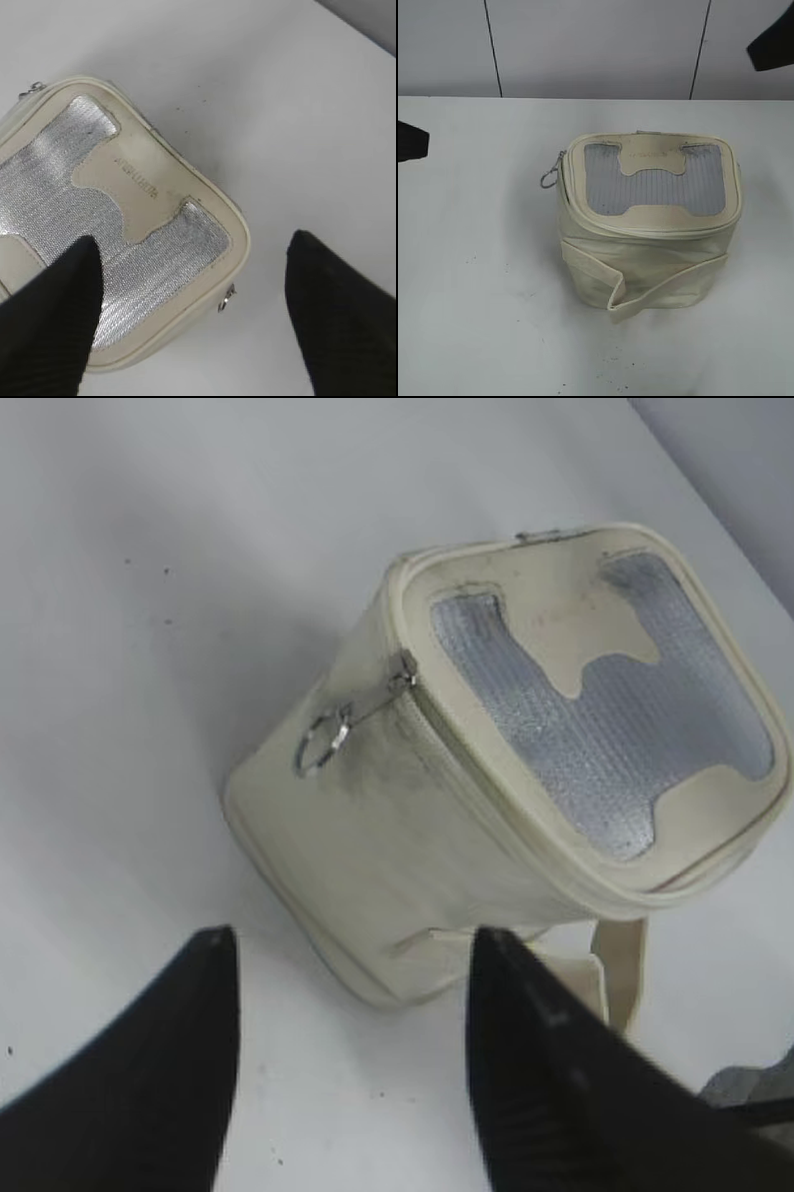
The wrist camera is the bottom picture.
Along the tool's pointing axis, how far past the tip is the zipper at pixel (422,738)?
0.147 meters
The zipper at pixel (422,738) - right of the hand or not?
Yes
